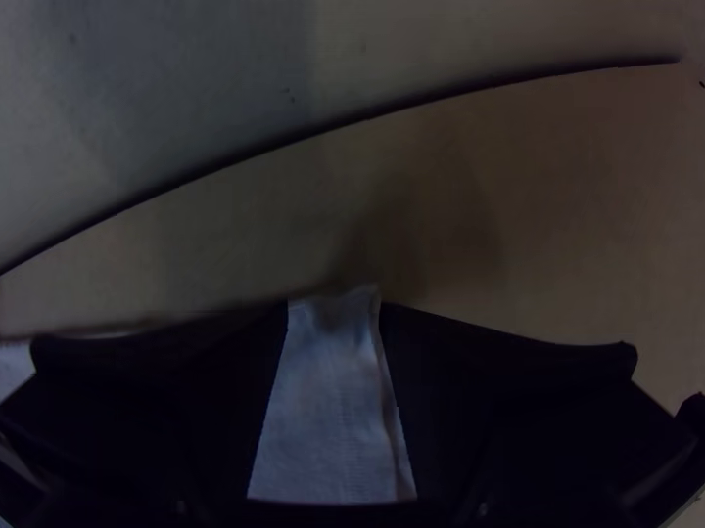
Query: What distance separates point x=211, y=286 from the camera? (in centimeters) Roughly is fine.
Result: About 14 centimeters.
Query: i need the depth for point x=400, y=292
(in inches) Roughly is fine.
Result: About 5 inches.
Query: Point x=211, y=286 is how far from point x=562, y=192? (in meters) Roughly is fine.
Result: About 0.16 meters.
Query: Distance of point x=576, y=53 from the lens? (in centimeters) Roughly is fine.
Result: About 13 centimeters.
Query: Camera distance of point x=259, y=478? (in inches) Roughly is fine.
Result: About 5 inches.
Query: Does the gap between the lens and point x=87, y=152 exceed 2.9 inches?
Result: Yes.
